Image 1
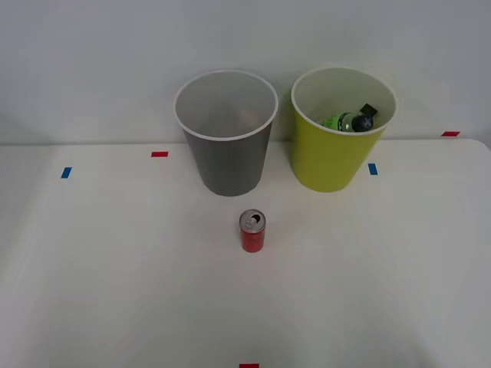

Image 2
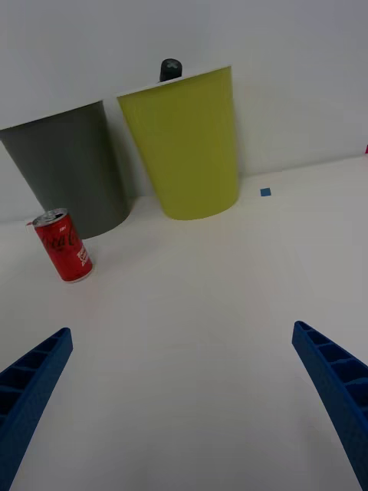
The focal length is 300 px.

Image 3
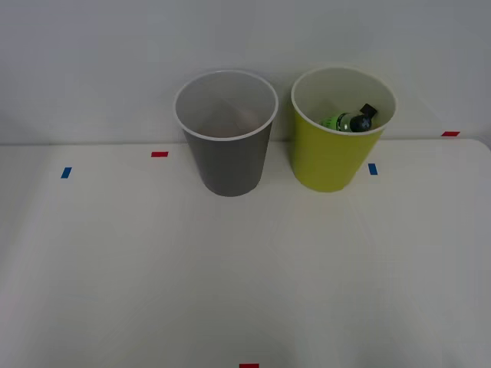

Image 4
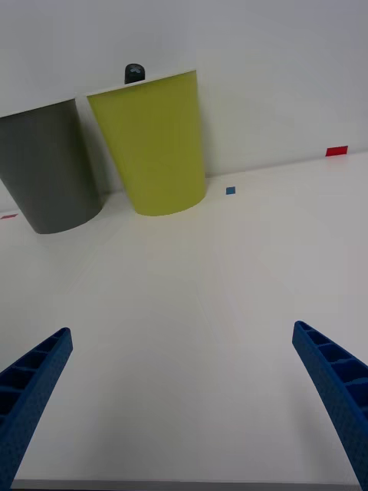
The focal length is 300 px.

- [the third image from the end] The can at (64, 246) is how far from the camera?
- 43.1 centimetres.
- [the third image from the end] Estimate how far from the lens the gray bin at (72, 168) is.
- 51.9 centimetres.
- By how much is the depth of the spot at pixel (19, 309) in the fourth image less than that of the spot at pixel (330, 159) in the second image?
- 24.0 centimetres.
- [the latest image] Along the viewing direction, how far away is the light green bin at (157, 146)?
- 50.8 centimetres.
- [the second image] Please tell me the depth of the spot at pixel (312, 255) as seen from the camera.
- 38.2 centimetres.
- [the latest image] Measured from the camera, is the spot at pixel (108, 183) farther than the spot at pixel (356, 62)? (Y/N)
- Y.
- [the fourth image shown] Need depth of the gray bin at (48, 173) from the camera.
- 54.7 centimetres.
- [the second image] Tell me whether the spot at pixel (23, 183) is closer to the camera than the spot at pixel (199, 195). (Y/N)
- N.
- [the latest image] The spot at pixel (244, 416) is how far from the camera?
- 23.1 centimetres.
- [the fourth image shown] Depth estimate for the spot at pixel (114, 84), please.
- 62.1 centimetres.
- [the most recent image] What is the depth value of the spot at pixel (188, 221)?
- 53.7 centimetres.
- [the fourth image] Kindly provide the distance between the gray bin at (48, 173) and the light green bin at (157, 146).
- 21.1 centimetres.
